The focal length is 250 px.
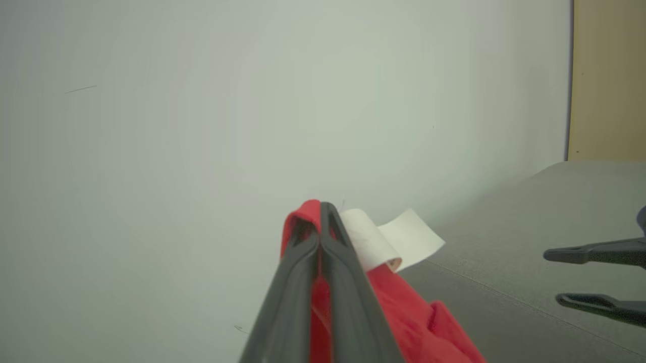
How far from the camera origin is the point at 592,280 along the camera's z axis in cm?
39.6

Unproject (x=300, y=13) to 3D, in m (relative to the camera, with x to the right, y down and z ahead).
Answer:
(-0.062, -0.486, 0.654)

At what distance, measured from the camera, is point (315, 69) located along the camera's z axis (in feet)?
2.283

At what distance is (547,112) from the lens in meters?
1.216

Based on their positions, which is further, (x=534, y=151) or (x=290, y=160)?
(x=534, y=151)

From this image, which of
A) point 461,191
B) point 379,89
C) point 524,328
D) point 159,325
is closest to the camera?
point 524,328

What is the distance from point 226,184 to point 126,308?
0.387m

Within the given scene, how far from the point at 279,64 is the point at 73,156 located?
52.2cm

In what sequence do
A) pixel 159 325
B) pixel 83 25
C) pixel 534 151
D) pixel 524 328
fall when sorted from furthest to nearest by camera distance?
pixel 534 151 → pixel 159 325 → pixel 83 25 → pixel 524 328

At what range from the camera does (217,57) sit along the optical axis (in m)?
0.592

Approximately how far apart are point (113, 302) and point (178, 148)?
0.401 m

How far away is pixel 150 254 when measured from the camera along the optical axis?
23.11 inches

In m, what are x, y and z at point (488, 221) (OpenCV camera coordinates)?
(0.466, 0.084, 0.677)

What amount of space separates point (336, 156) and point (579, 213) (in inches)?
26.61

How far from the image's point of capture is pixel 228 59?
0.603m

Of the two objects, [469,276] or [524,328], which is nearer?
[524,328]

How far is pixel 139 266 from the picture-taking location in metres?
0.578

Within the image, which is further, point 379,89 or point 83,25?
point 379,89

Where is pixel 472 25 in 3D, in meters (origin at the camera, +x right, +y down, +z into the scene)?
(0.576, -0.645, 0.913)

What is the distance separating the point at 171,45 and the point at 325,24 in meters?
0.405

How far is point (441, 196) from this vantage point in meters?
0.991

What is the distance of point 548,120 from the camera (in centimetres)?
122.5

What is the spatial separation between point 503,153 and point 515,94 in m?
0.288
